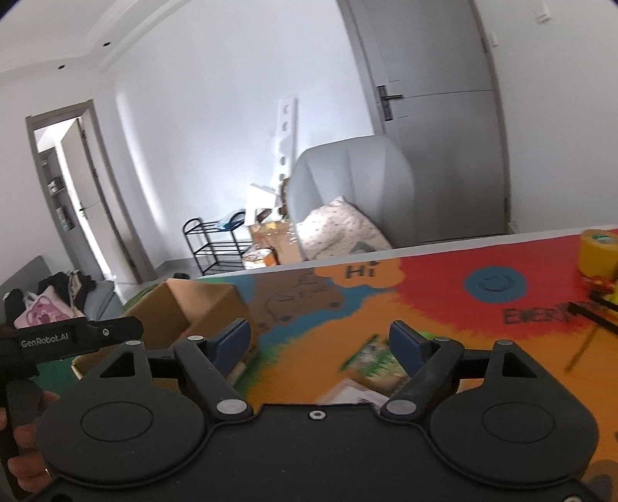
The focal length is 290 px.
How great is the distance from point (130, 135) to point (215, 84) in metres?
1.140

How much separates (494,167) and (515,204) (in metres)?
0.282

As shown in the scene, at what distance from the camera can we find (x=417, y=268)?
0.441 metres

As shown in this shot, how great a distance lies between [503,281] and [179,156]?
2.510m

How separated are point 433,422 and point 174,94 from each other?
2.619 metres

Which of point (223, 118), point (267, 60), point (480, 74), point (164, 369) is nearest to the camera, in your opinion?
point (164, 369)

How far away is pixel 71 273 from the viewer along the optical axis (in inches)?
56.27

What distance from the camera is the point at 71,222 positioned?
2933 millimetres

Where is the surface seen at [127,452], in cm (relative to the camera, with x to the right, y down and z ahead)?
(-3.4, 3.7, 3.5)

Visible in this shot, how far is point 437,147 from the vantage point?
1.655 m

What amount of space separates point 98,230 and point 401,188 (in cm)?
327.9

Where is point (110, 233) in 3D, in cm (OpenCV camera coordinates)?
(-216.9, -19.2, 260.8)

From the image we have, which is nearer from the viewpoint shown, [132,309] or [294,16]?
[132,309]

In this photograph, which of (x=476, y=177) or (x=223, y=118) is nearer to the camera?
(x=476, y=177)

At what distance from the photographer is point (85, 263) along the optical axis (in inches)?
120.30

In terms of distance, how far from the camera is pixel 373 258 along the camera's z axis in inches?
20.03

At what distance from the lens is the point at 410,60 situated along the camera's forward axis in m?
1.433

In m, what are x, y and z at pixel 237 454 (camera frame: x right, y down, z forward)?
(-0.013, 0.037, 0.042)

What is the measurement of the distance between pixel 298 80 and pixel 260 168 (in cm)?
71.7

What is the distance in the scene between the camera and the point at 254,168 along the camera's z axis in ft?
6.868

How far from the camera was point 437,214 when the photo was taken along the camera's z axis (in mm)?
1862

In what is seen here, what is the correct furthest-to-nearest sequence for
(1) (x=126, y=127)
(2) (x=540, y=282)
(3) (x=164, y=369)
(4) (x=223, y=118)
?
1. (1) (x=126, y=127)
2. (4) (x=223, y=118)
3. (2) (x=540, y=282)
4. (3) (x=164, y=369)

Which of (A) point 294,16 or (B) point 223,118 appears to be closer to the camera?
(A) point 294,16
